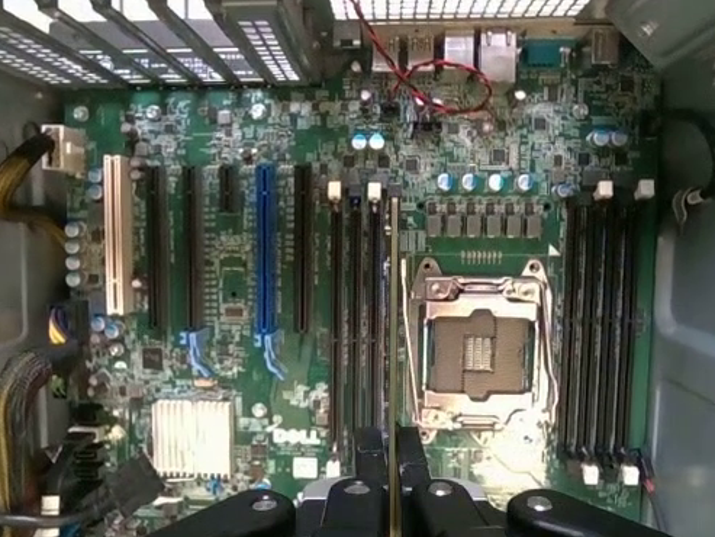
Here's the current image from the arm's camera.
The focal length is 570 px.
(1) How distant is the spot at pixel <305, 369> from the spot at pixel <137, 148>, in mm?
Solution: 153 mm.
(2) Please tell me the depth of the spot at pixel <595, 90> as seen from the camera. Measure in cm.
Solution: 30.1 cm.
